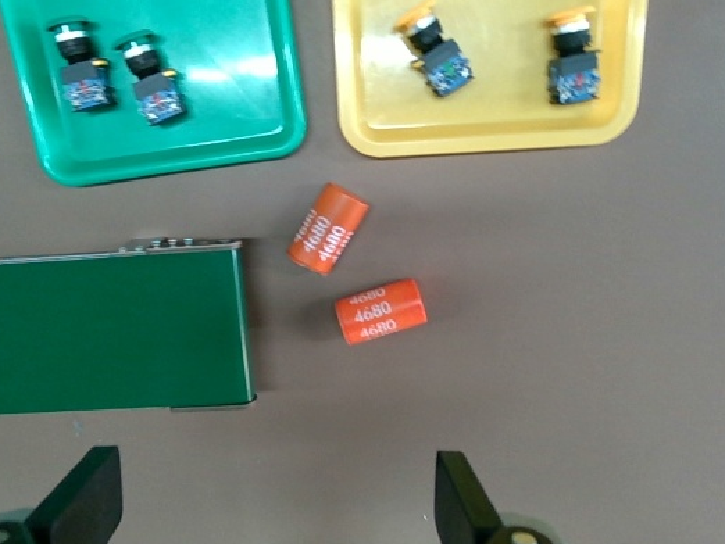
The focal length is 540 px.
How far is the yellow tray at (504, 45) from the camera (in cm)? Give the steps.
Physical span ≈ 26.6 cm
Opposite edges: (335, 45), (642, 45)
Span in the image = 642 - 335 = 307 px
Depth = focal length · physical span / span in the image = 540 · 26.6 / 307 = 46.8 cm
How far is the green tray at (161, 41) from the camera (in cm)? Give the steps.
Physical span ≈ 25.3 cm
Opposite edges: (14, 62), (291, 24)
Span in the image = √((291 - 14)² + (62 - 24)²) = 280 px
Depth = focal length · physical span / span in the image = 540 · 25.3 / 280 = 48.8 cm
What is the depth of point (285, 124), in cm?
50.7
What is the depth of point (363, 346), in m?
0.57
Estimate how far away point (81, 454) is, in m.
0.61
